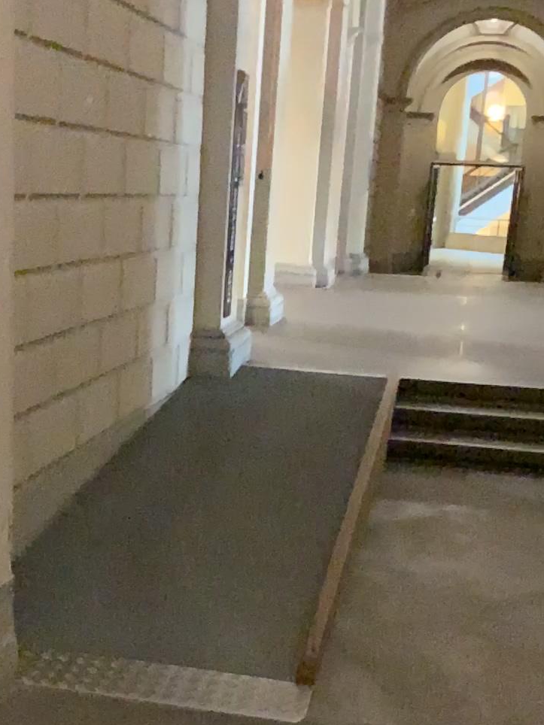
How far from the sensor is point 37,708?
11.6 ft

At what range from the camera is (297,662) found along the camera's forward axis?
3.91m

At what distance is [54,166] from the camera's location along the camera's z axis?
4.82m

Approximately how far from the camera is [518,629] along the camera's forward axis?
447 centimetres

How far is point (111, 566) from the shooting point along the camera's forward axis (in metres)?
4.55
